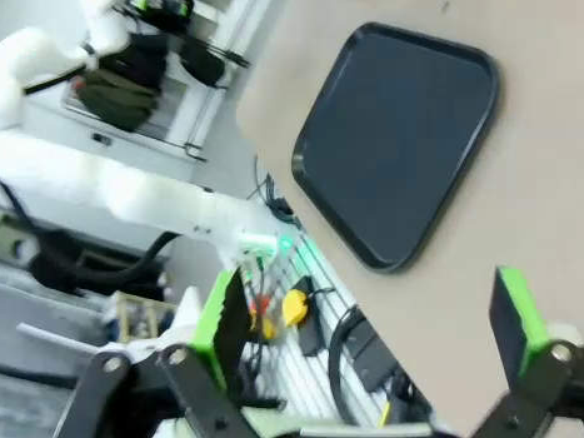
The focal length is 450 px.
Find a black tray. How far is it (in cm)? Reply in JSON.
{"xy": [399, 119], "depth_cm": 53.9}
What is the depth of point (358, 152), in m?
0.589
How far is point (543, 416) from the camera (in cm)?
7.2
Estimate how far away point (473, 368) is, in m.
0.353
